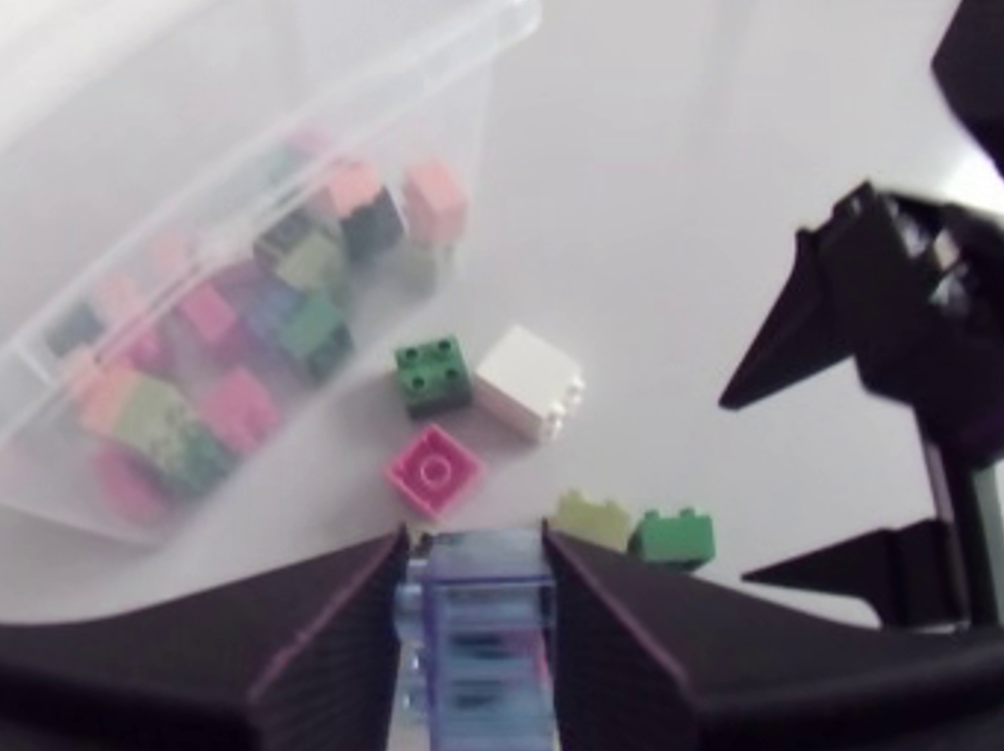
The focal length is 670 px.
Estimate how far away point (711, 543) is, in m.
0.259
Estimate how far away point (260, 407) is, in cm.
29.1
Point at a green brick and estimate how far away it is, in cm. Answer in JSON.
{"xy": [431, 372], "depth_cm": 31.5}
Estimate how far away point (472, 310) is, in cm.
35.3
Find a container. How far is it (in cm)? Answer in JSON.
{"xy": [163, 216], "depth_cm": 16.2}
